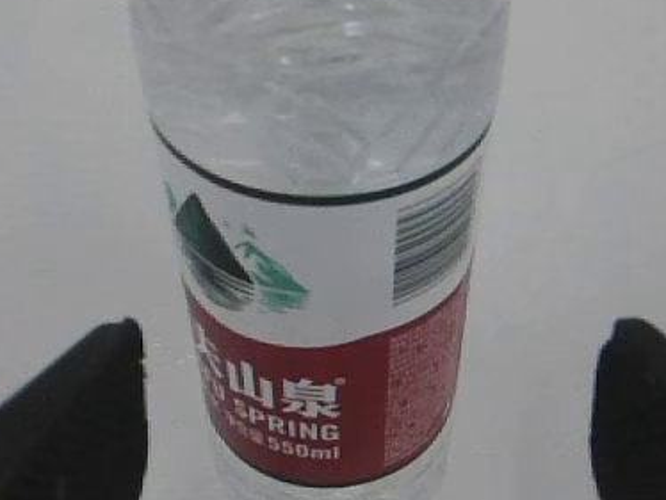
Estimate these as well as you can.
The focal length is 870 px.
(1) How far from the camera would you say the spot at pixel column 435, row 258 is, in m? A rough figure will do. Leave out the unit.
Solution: 0.16
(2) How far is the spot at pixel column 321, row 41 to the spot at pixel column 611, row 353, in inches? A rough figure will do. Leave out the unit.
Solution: 2
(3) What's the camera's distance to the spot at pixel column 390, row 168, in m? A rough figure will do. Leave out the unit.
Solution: 0.14
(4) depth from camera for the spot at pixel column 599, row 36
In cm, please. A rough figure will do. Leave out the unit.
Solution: 39
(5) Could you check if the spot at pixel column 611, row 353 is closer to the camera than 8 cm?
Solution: No
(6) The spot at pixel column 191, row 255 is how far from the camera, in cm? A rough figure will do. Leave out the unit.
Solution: 17
